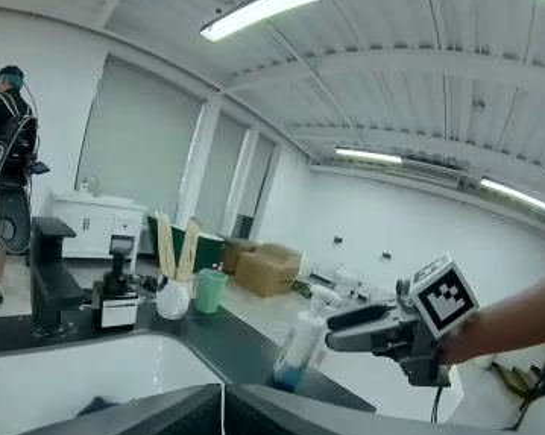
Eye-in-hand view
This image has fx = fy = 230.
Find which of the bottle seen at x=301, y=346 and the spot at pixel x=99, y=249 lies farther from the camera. the spot at pixel x=99, y=249
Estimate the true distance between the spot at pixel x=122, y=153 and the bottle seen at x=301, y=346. 10.4 feet
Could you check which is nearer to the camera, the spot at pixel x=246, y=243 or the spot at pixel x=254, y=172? the spot at pixel x=246, y=243
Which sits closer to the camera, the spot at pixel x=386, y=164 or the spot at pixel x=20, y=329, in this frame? the spot at pixel x=20, y=329
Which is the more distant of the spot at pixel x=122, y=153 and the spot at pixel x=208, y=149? the spot at pixel x=208, y=149
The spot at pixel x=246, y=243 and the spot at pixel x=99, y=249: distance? 6.8 feet
